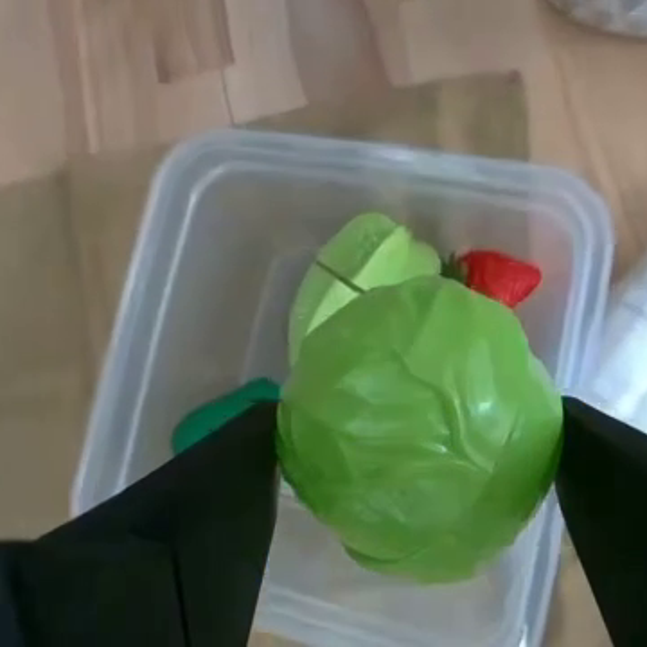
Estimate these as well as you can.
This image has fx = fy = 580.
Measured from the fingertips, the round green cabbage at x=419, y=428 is 0.024 metres away.
